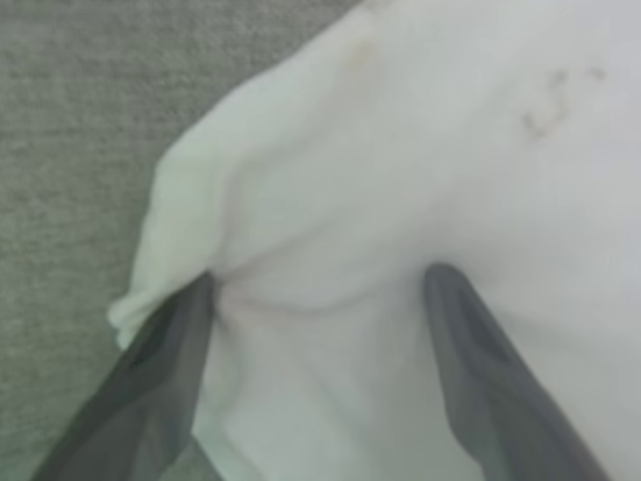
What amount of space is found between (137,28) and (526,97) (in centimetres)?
6.2

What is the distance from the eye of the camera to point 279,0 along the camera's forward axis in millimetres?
86

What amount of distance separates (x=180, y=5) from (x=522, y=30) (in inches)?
2.17

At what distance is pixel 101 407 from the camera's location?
0.239ft

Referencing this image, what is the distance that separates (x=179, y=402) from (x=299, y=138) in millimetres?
44

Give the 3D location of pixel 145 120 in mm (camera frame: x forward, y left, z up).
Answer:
(83, 25, 17)

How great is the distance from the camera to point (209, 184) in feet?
0.29

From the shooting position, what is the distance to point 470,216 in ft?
0.32

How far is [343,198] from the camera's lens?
0.310 feet

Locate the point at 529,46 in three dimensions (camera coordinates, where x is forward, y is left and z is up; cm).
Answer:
(9.4, -3.5, 3.3)

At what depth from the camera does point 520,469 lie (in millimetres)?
67

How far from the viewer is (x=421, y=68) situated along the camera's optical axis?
92 mm

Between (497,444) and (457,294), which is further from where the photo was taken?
(457,294)

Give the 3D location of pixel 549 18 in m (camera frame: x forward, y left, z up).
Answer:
(0.094, -0.038, 0.038)

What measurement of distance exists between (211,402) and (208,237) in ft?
0.09

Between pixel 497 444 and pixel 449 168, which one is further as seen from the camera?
pixel 449 168

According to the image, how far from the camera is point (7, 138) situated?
7.3 centimetres

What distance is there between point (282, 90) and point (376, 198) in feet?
0.08

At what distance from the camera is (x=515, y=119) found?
0.314 ft

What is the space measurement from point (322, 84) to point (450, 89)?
2.2cm
